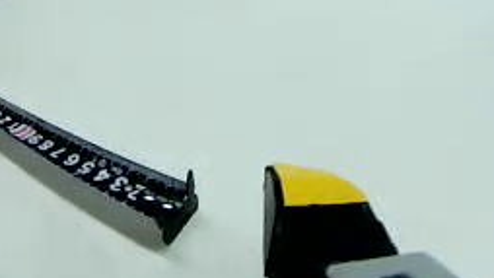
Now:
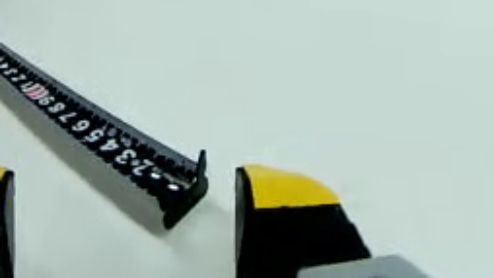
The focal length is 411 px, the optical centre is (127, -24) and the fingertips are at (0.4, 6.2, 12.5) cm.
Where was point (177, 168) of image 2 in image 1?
[168, 189]
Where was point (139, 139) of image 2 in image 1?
[128, 166]
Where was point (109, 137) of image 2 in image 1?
[101, 167]
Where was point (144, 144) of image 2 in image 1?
[134, 171]
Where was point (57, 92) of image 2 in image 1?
[44, 130]
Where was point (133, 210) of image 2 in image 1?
[130, 231]
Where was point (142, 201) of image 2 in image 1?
[140, 222]
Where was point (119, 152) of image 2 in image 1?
[112, 180]
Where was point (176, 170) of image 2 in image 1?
[167, 191]
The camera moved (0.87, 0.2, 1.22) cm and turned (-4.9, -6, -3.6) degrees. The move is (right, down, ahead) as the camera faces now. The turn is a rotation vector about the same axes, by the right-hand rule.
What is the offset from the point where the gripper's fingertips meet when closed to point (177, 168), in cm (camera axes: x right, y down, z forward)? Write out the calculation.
In image 1: (168, 189)
Lens distortion: noticeable, but triangulation still works here
With the camera's turn undone = (168, 189) rotated by (4.9, 6, 3.6) degrees = (197, 152)
Disparity in x = 197 − 177 = 20 px
Pixels from centre = 197 − 127 = 70 px
Depth = (focal length × move right − pixels from centre × move ahead) ÷ disparity = (411 × 0.87 − 70 × 1.22) ÷ 20 = (357.57 − 85.4) ÷ 20 = 272.17 ÷ 20 = 13.6 cm
Right of the camera ≈ 1.8 cm
Down from the camera ≈ 6.9 cm
From the fingertips = (right, down, depth) − fingertips = (1.8, 6.9, 13.6) − (0.4, 6.2, 12.5) = (1.4, 0.7, 1.1) cm
Between the fingers? maybe
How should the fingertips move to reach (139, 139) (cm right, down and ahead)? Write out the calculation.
In image 1: (128, 166)
Lens distortion: noticeable, but triangulation still works here
With the camera's turn undone = (128, 166) rotated by (4.9, 6, 3.6) degrees = (160, 127)
Disparity in x = 160 − 139 = 21 px
Pixels from centre = 160 − 127 = 33 px
Depth = (focal length × move right − pixels from centre × move ahead) ÷ disparity = (411 × 0.87 − 33 × 1.22) ÷ 21 = (357.57 − 40.26) ÷ 21 = 317.31 ÷ 21 = 15.1 cm
Right of the camera ≈ 0.5 cm
Down from the camera ≈ 6.3 cm
From the fingertips = (right, down, depth) − fingertips = (0.5, 6.3, 15.1) − (0.4, 6.2, 12.5) = (0.1, 0.1, 2.6) cm
Between the fingers? no
